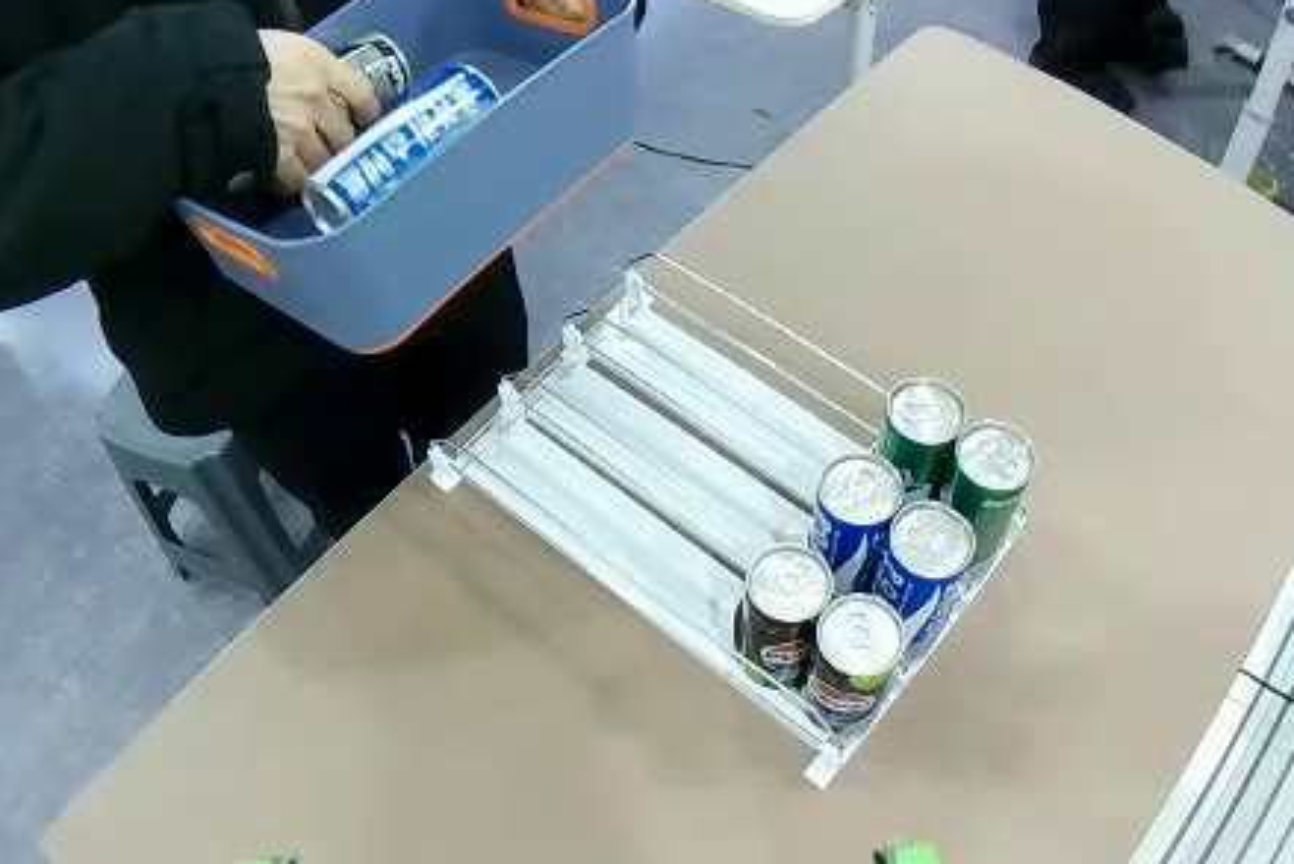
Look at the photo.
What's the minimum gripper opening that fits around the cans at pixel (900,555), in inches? 1.9 inches
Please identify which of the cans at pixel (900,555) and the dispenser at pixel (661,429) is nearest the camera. The cans
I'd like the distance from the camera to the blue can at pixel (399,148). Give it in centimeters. 57.8 centimeters
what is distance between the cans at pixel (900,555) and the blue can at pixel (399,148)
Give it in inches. 14.7 inches
